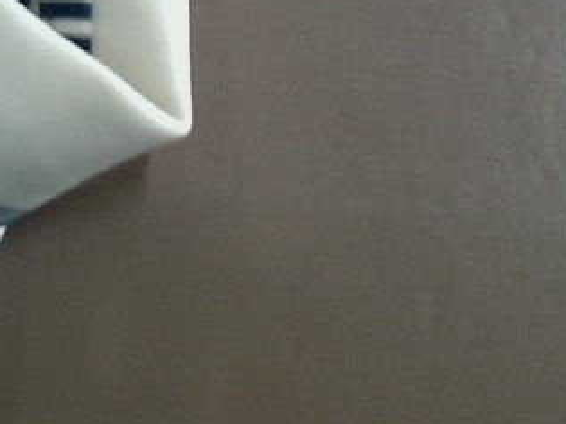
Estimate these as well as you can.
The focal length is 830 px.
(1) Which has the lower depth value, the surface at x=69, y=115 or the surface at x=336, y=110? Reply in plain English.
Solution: From the camera's viewpoint, the closer of the surface at x=69, y=115 and the surface at x=336, y=110 is the surface at x=69, y=115.
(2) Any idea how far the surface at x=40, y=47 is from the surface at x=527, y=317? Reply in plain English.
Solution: The vector from the surface at x=40, y=47 to the surface at x=527, y=317 has a length of 13.1cm.
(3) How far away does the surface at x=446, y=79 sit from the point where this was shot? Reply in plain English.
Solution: The estimated depth of the surface at x=446, y=79 from the camera is 19.6cm.
